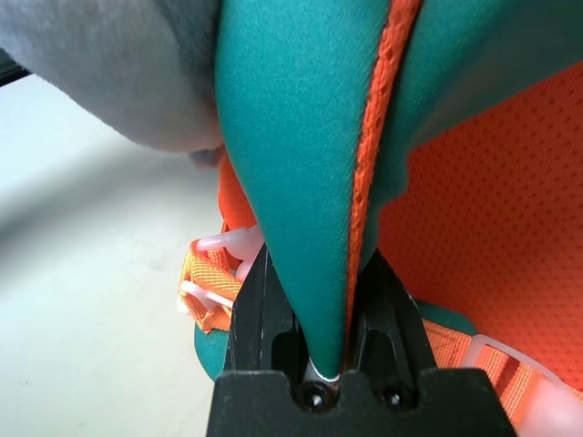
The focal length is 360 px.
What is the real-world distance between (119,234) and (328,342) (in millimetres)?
276

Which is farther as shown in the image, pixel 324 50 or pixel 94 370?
pixel 94 370

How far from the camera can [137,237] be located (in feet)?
1.001

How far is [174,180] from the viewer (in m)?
0.350

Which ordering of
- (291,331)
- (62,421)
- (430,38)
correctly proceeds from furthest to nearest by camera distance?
1. (62,421)
2. (291,331)
3. (430,38)

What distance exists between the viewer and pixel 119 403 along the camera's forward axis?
213 millimetres

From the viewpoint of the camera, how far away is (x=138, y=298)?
10.37 inches

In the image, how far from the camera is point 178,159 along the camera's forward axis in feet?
1.219

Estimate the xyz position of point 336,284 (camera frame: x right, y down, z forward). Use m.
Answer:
(0.010, 0.014, 0.074)

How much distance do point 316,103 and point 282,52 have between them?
1.0cm

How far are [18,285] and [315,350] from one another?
0.303m

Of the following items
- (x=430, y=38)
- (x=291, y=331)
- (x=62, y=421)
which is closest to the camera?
(x=430, y=38)

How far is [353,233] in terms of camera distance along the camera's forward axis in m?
0.068

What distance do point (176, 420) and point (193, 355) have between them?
0.037m

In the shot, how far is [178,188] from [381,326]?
29.5 cm

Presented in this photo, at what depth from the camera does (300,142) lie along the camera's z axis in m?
0.065

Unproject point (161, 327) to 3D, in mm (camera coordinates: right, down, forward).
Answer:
(-85, 74, 244)

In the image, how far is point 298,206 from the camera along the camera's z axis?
71 millimetres

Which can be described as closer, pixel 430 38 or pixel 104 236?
pixel 430 38

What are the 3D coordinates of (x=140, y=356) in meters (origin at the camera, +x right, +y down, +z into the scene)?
(-0.095, 0.090, 0.232)

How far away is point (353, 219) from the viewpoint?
6.7cm

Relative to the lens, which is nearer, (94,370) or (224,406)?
(224,406)

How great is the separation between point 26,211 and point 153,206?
13.4cm
